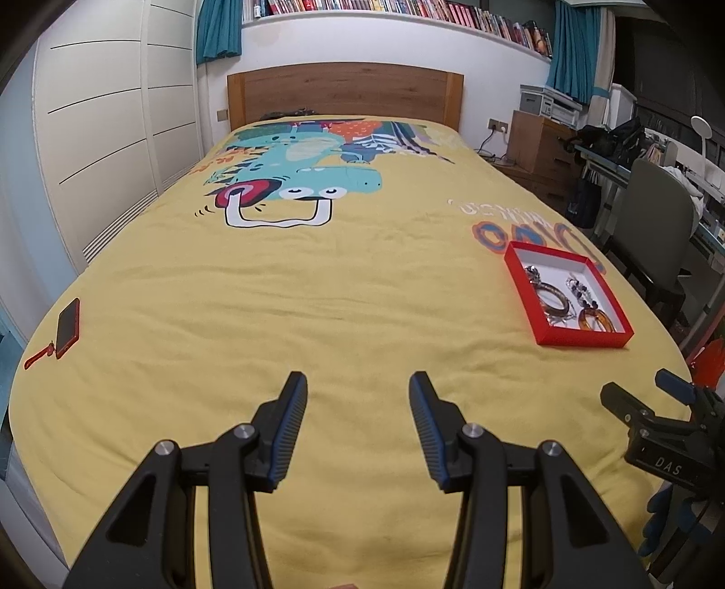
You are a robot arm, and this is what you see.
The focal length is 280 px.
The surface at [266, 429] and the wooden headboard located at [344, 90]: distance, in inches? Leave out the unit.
76.0
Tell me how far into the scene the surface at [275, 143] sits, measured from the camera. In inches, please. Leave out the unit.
44.3
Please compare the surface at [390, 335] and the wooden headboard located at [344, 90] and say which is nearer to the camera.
surface at [390, 335]
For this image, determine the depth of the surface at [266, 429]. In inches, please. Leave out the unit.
3.1
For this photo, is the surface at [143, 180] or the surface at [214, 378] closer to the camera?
surface at [214, 378]
